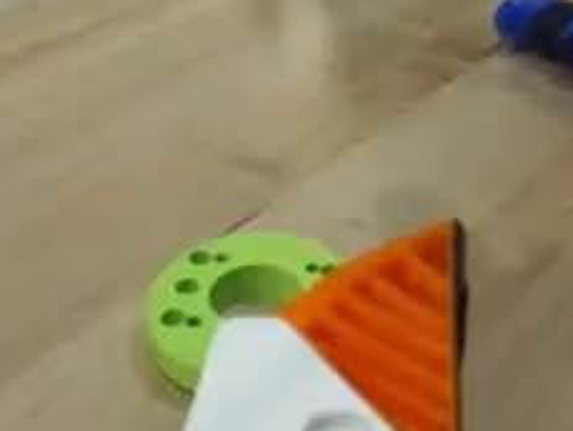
Q: If I'm looking through this camera, how far away is the green disc at pixel (238, 299) (inches)? Use a full sentence.
A: The green disc at pixel (238, 299) sits 16.2 inches from the camera.
Q: Distance of the spot at (464, 219) from the lens (inches)? Use a full sentence.
A: Relative to the camera, the spot at (464, 219) sits at a depth of 18.1 inches.
Q: Along the viewing direction, how far away is the spot at (531, 8) (inches)? Use a full sentence.
A: The range from the camera to the spot at (531, 8) is 22.7 inches.
Q: depth from camera for the spot at (188, 306)
Give it in inches. Use a full sentence.
A: In this image, the depth of the spot at (188, 306) is roughly 15.2 inches.
Q: For this image, determine the depth of the spot at (41, 169). Give it in inches. Use a full sentence.
A: The z-distance from the camera to the spot at (41, 169) is 19.9 inches.
Q: From the camera's point of view, is the spot at (386, 41) more than 45 inches away?
A: no
